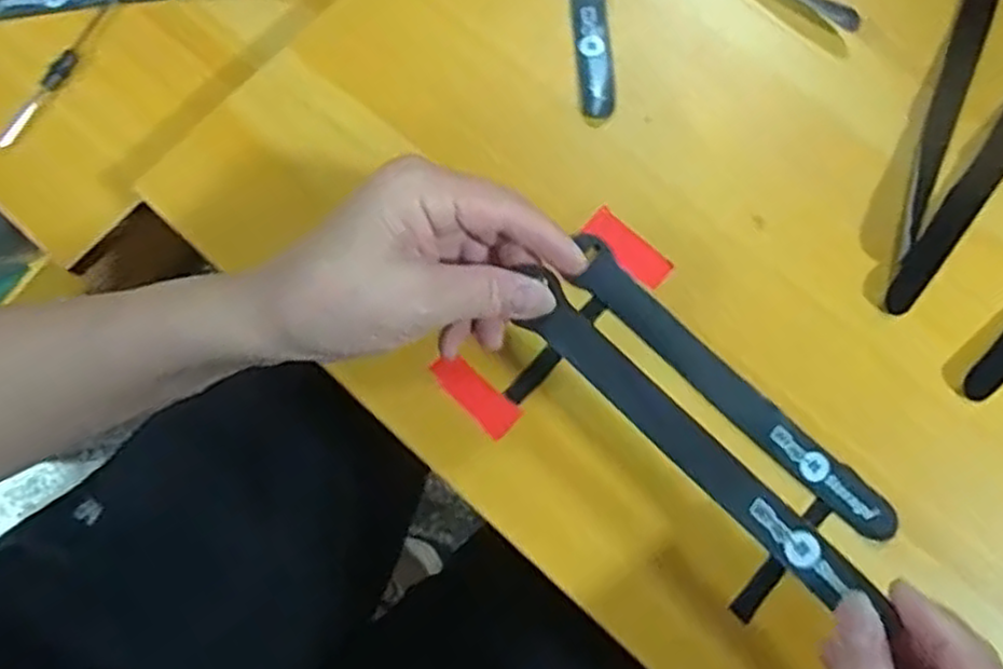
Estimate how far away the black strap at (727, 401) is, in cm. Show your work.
Edges: (578, 241), (897, 531)
Actual size ≈ 20.7 cm
Size in pixels = √((897 - 578)² + (531 - 241)²) = 431 px
Focal length ≈ 760 px
Depth = focal length × actual size / size in pixels = 760 × 20.7 / 431 = 36.5 cm
